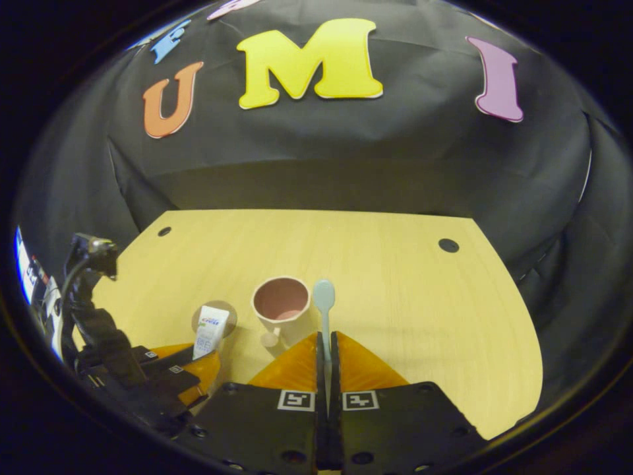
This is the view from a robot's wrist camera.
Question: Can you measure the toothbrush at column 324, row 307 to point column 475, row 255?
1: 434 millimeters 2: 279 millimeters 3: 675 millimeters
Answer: 1

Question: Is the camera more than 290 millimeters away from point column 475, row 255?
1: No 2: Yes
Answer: 2

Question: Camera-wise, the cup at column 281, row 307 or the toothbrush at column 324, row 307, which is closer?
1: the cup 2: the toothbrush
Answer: 2

